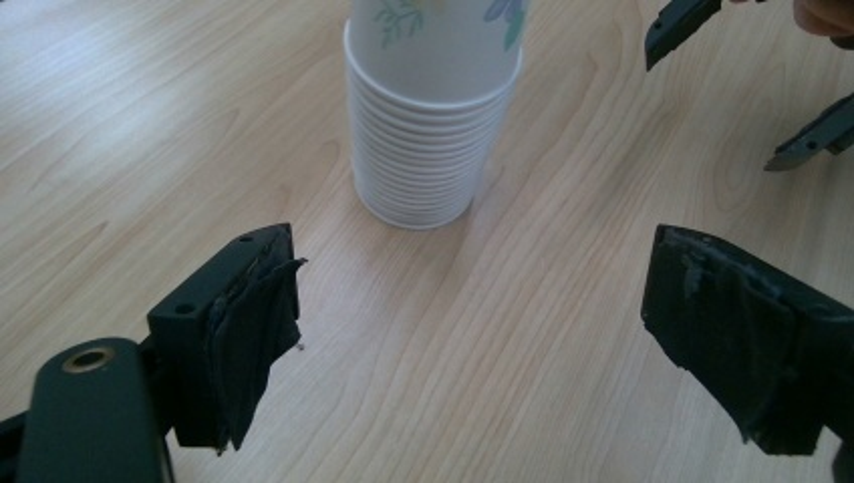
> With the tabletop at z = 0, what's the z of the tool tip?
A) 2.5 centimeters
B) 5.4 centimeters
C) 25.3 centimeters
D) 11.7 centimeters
D) 11.7 centimeters
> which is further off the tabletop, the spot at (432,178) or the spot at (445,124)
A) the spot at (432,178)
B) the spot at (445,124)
B) the spot at (445,124)
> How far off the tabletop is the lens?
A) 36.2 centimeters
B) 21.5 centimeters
B) 21.5 centimeters
